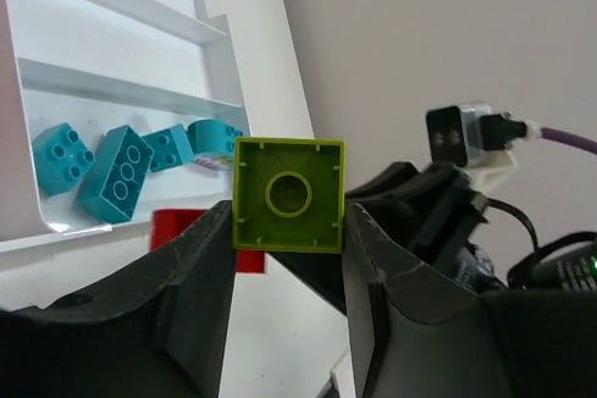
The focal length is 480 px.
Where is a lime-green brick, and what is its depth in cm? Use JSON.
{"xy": [289, 181], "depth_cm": 14.0}
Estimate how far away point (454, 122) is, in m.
0.30
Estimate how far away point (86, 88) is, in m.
0.33
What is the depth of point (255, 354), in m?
0.47
